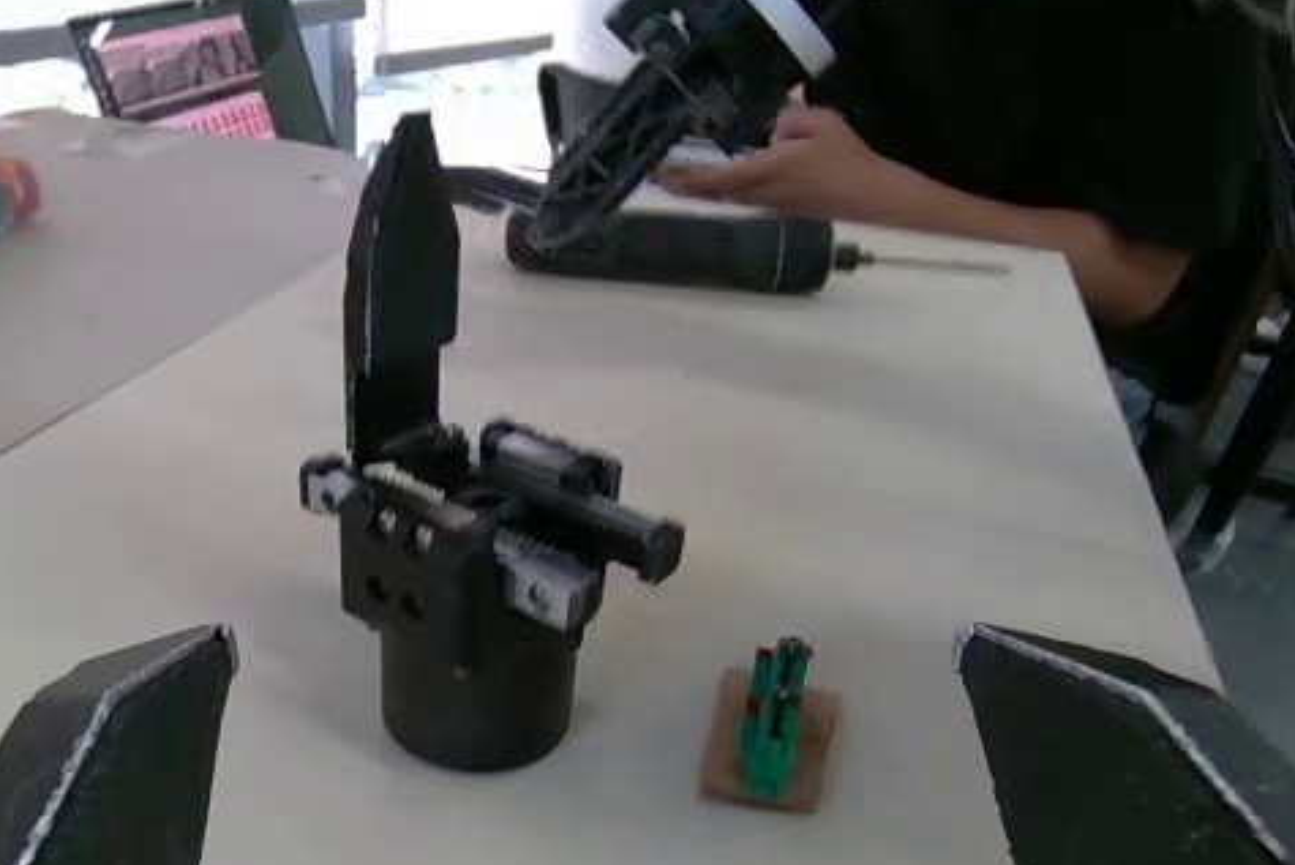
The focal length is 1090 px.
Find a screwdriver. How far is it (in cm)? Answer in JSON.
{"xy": [753, 255], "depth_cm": 57.0}
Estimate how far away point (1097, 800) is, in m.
0.080
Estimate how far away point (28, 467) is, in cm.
38.0
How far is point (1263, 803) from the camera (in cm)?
6.6
